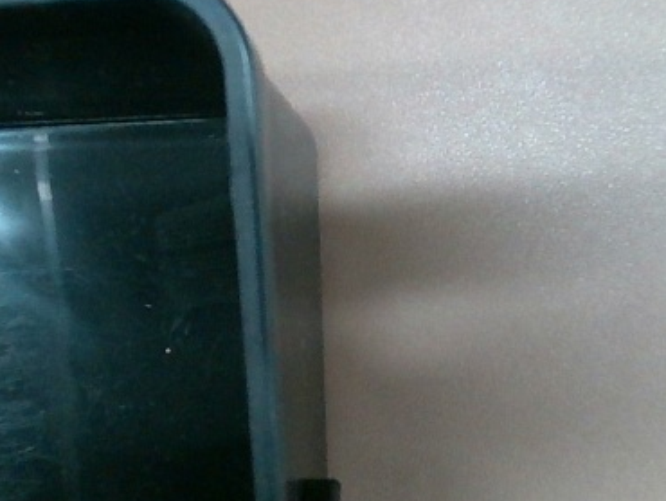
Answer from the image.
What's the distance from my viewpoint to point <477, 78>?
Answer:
Approximately 19.6 centimetres
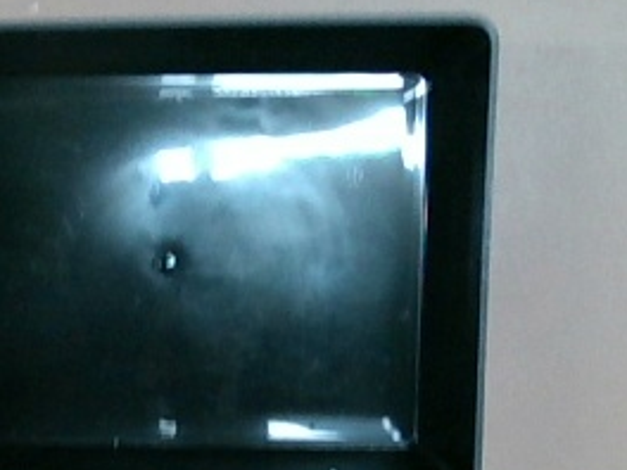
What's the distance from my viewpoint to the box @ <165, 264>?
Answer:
Approximately 54.8 centimetres
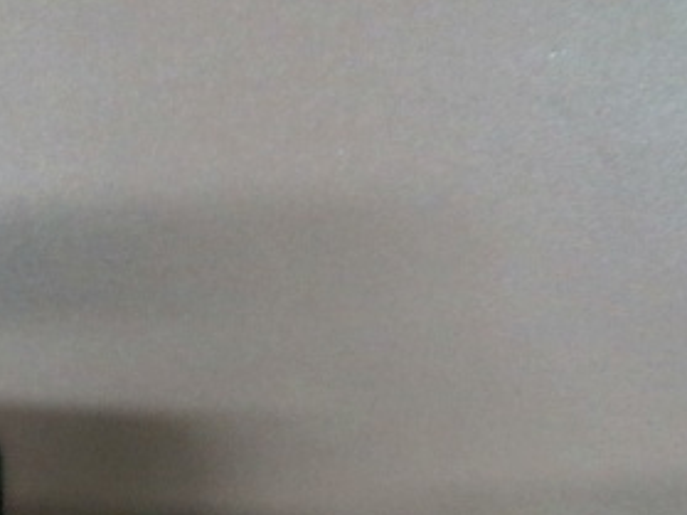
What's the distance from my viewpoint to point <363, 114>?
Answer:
Approximately 24.4 centimetres
